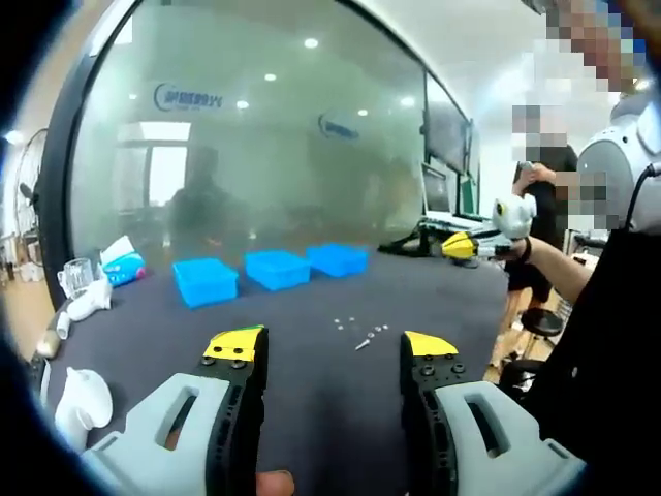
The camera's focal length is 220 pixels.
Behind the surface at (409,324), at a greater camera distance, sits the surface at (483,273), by 0.277 metres.
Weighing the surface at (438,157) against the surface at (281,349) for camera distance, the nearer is the surface at (281,349).
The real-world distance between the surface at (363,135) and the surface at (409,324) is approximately 0.909 metres.
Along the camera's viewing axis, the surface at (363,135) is 0.969 metres out.
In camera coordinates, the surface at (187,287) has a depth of 0.318 metres.
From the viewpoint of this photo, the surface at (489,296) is 0.426 metres away.
